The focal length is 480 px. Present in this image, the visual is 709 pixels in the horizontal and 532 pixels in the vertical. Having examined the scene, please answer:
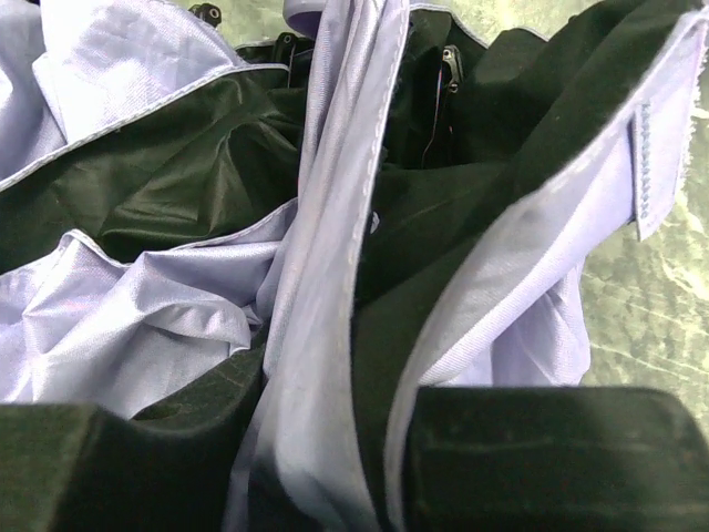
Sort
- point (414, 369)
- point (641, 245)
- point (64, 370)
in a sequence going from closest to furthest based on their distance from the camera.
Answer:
point (414, 369) → point (64, 370) → point (641, 245)

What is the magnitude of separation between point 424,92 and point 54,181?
0.393ft

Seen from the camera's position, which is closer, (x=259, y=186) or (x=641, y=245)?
(x=259, y=186)

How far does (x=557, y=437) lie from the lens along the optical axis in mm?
33

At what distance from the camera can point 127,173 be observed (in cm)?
15.2

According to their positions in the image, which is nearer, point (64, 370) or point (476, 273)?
point (476, 273)

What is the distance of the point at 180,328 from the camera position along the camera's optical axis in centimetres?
13.0

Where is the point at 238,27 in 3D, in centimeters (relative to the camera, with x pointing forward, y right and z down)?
(17.5, -4.3, -8.9)

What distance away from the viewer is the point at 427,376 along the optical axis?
66mm

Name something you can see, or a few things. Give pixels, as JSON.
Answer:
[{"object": "umbrella", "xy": [137, 321]}]

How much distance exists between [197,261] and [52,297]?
0.046 meters

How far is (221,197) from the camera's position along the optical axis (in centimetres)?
13.0

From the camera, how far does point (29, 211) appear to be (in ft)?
0.490

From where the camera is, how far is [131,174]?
152mm

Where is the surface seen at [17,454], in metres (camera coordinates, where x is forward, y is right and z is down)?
(0.031, -0.022, 0.012)

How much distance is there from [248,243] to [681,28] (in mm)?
102

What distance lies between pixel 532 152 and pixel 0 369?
15.9 cm

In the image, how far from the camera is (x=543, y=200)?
0.238ft
